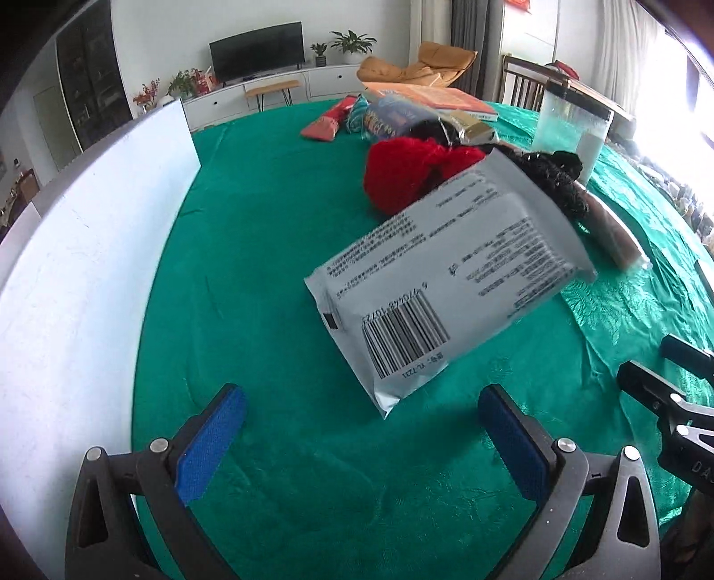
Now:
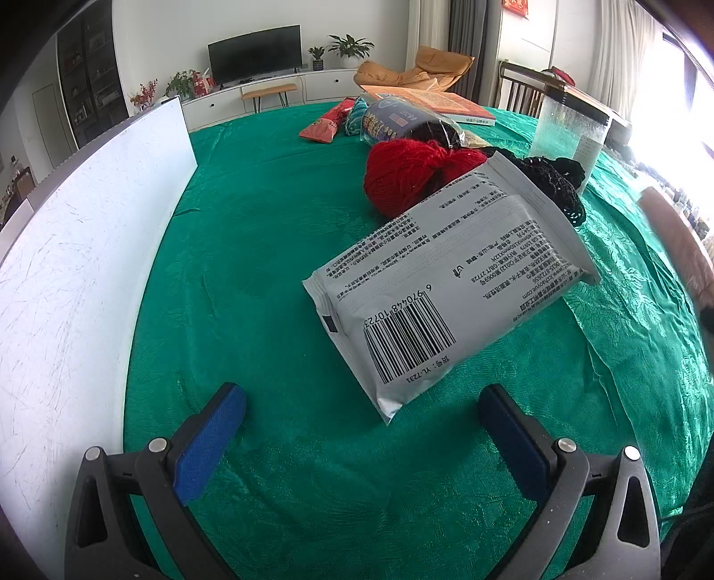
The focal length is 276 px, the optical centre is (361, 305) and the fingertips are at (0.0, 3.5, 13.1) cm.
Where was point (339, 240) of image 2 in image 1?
[339, 239]
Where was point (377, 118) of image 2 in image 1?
[377, 116]
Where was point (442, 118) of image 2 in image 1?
[442, 115]
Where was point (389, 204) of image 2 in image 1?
[388, 202]
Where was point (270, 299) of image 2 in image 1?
[272, 298]
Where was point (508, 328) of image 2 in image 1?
[502, 326]
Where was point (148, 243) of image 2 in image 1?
[154, 244]
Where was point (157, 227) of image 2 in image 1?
[162, 228]
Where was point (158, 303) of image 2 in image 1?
[164, 303]
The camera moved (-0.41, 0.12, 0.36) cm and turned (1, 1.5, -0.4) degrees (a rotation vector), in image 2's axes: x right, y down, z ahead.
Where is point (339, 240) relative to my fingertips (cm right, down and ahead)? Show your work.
Match in image 1: (339, 239)
Lens distortion: small
Without the rotation = (339, 239) rotated by (-1, -1.5, 0.4) degrees = (332, 244)
Disparity in x = 332 - 339 = -7 px, too small to triangulate
Depth by eye: about 16.9 cm
Right of the camera = (x - centre x) * depth / focal length = (339 - 361) * 16.9 / 276 = -1.3 cm
Down from the camera = (y - centre y) * depth / focal length = (240 - 305) * 16.9 / 276 = -4.0 cm
From the fingertips = (right, down, depth) - fingertips = (-1.3, -4.0, 16.9) - (0.0, 3.5, 13.1) = (-1.3, -7.5, 3.8) cm
If I closed now, would that point be between the fingertips? no
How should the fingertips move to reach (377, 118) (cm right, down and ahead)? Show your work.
Match in image 1: (377, 116)
Lens distortion: too large to triangulate
Depth by eye: about 22.3 cm
Right of the camera: about 1.5 cm
Down from the camera: about -18.3 cm
From the fingertips = (right, down, depth) - fingertips = (1.5, -18.3, 22.3) - (0.0, 3.5, 13.1) = (1.5, -21.8, 9.2) cm
If I closed now, would that point be between the fingertips? no
